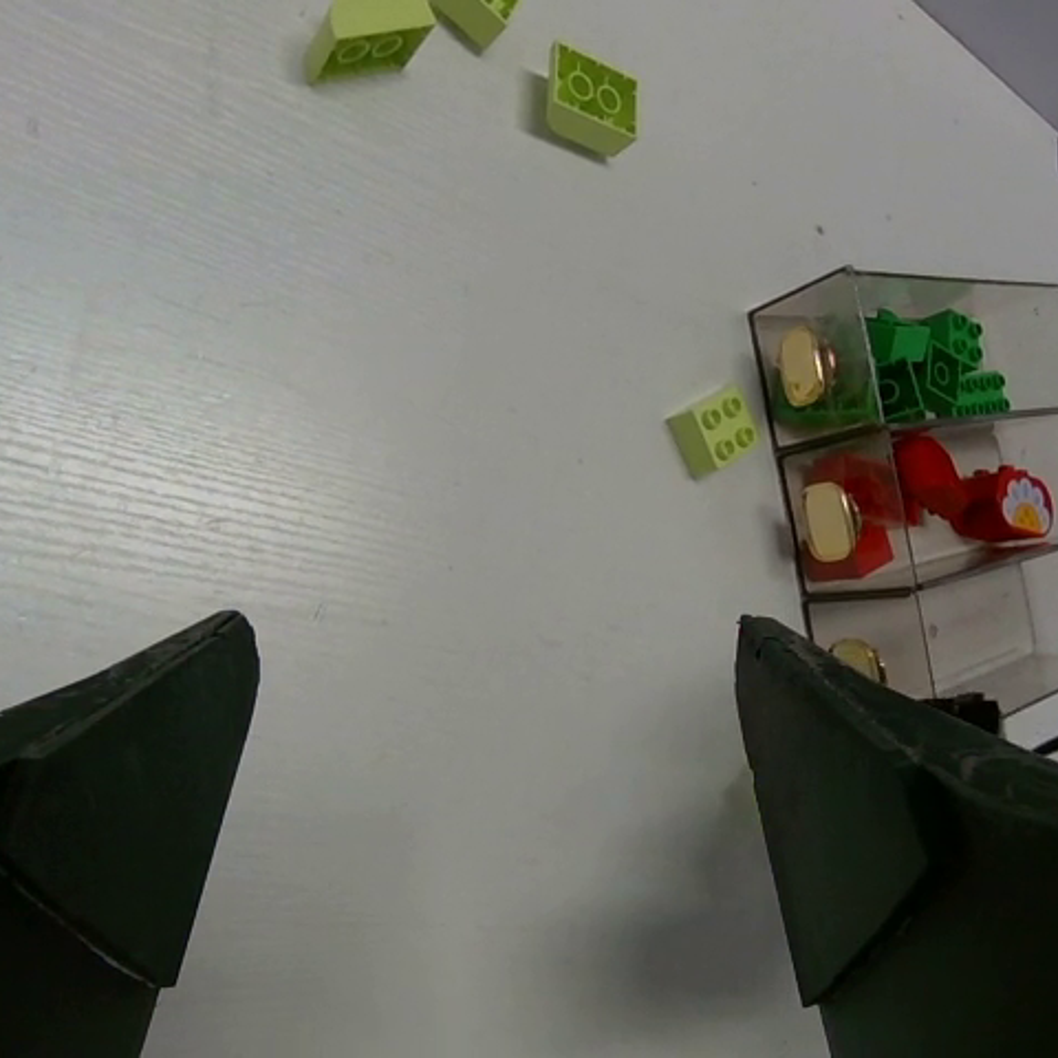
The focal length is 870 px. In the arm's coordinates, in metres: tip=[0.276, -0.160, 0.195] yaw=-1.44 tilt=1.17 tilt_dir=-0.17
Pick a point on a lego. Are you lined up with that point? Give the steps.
Lego: at (366, 34)
Where the gripper would land if lowered vertically: (208, 669)
Gap right in the image ≈ 0.030 m
Gap up in the image ≈ 0.236 m
Image right, in the arm's axes = (cos(yaw), sin(yaw)) = (cos(-1.44), sin(-1.44)) = (0.130, -0.991)
Image up, in the arm's axes = (-sin(yaw), cos(yaw)) = (0.991, 0.130)
Move = gap right × image right + gap up × image up = 0.030 × (0.130, -0.991) + 0.236 × (0.991, 0.130) = (0.238, 0.001) m
Target = tip + move = (0.276, -0.160) + (0.238, 0.001) = (0.514, -0.159) m
Length of the move = √(0.238² + 0.001²) = 0.238 m
Lined up (within 0.02 m)? 0.238 ≥ 0.02, so no
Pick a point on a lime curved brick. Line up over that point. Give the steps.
Lime curved brick: at (591, 111)
Where the gripper would land if lowered vertically: (208, 669)
Gap right in the image ≈ 0.146 m
Gap up in the image ≈ 0.258 m
Image right, in the arm's axes = (cos(yaw), sin(yaw)) = (cos(-1.44), sin(-1.44)) = (0.130, -0.991)
Image up, in the arm's axes = (-sin(yaw), cos(yaw)) = (0.991, 0.130)
Move = gap right × image right + gap up × image up = 0.146 × (0.130, -0.991) + 0.258 × (0.991, 0.130) = (0.275, -0.111) m
Target = tip + move = (0.276, -0.160) + (0.275, -0.111) = (0.551, -0.271) m
Length of the move = √(0.275² + (-0.111)²) = 0.297 m
Lined up before moving (within 0.02 m)? 0.297 ≥ 0.02, so no
